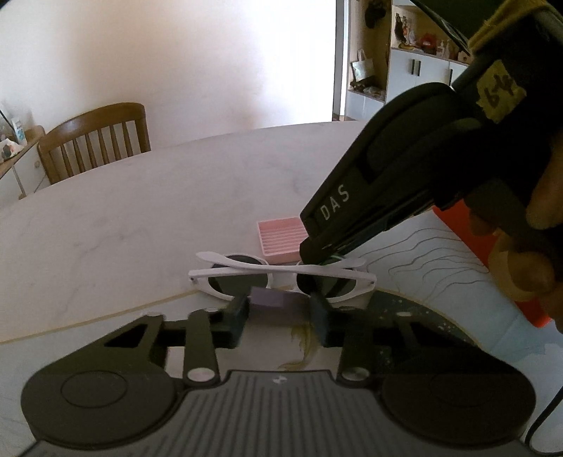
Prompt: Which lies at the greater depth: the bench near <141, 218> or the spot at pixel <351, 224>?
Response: The bench near <141, 218> is deeper.

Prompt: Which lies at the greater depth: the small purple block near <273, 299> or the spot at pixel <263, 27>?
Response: The spot at pixel <263, 27> is deeper.

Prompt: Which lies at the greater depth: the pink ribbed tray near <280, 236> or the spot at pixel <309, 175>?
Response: The spot at pixel <309, 175> is deeper.

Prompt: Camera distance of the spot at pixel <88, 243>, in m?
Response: Looks like 0.207 m.

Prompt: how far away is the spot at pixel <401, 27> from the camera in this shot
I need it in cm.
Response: Estimated at 165.6 cm.

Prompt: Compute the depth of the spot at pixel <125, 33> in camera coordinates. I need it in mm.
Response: About 601 mm from the camera.

